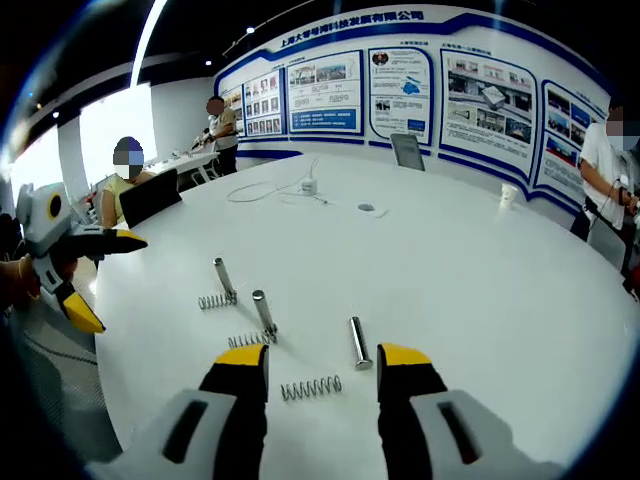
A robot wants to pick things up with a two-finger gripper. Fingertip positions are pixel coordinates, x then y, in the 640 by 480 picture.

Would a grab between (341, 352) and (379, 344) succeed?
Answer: Yes

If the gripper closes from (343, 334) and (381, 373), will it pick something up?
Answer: No

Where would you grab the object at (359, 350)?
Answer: [[345, 315], [371, 374]]

